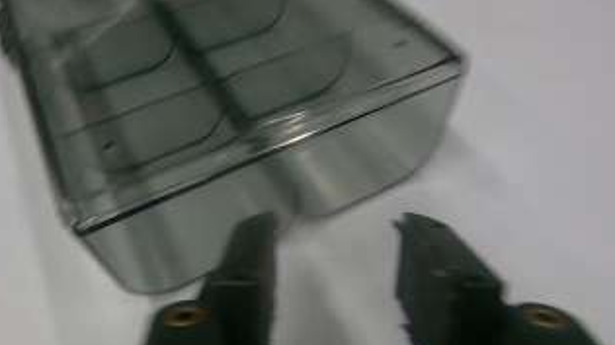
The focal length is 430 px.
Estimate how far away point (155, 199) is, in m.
0.10
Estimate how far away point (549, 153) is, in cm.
17.2
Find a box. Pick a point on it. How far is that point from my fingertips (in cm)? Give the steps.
Where the fingertips would meet: pixel (329, 254), depth ≈ 11.2 cm
Box: pixel (213, 104), depth ≈ 19.1 cm
Ahead = object depth - fingertip depth = 19.1 - 11.2 = 7.9 cm
Right of the fingertips ≈ -4.6 cm
Down from the fingertips ≈ -6.3 cm
Distance = √(ahead² + right² + down²) = √(7.9² + (-4.6)² + (-6.3)²) = 11.1 cm
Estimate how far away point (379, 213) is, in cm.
15.7
